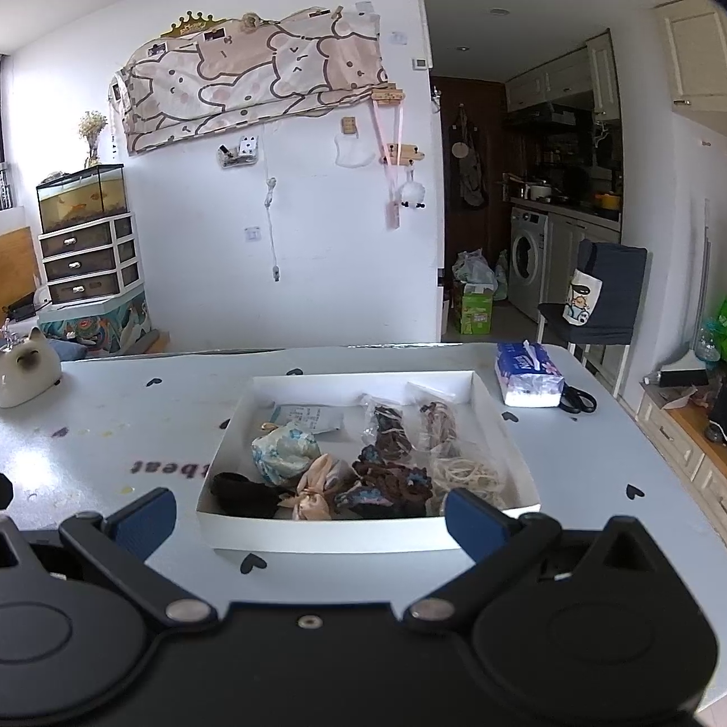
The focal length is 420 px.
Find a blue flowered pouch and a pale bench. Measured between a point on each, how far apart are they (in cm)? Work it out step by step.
Blue flowered pouch: at (284, 451), depth ~ 44.2 cm
Pale bench: at (109, 425), depth ~ 59.4 cm
Difference in the image plane ~ 28.7 cm
Depth difference = 59.4 - 44.2 = 15.2 cm
Straight-line distance = sqrt(difference in the image plane**2 + depth difference**2) = sqrt(28.7**2 + 15.2**2) = 32.5 cm
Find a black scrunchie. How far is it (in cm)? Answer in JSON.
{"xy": [246, 495], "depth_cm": 39.4}
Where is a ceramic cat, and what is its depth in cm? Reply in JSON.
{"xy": [22, 374], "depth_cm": 66.4}
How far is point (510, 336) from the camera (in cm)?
256.4
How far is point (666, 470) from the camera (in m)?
0.383
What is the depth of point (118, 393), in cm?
68.7
